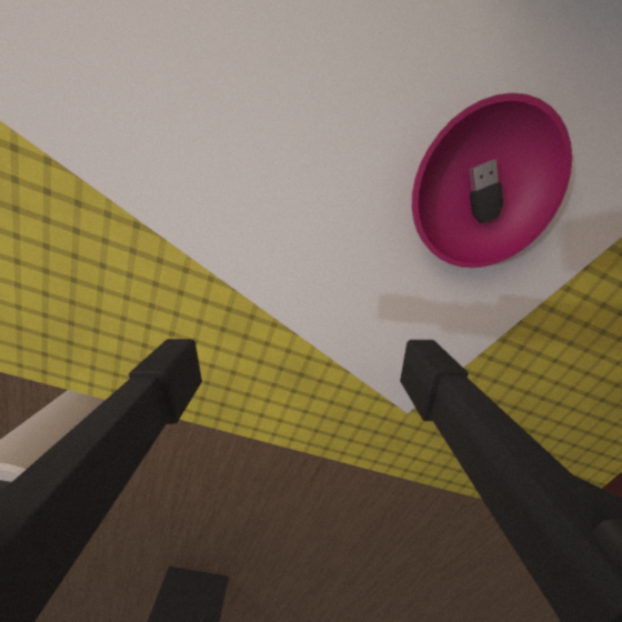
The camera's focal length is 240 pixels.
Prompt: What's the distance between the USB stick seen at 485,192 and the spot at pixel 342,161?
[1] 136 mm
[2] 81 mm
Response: 2

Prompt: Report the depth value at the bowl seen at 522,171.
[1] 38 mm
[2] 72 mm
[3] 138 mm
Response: 3

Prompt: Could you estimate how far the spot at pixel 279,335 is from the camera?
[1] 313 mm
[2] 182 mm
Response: 2

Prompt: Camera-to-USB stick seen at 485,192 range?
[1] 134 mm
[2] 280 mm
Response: 1

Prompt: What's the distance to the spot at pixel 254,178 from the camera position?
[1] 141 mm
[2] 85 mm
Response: 1

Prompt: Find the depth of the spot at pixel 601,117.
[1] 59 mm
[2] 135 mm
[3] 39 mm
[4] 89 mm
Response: 2

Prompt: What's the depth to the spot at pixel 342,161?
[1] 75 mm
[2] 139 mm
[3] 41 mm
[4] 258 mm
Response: 2

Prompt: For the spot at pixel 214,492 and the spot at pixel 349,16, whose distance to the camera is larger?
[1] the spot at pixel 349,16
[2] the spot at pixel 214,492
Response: 2

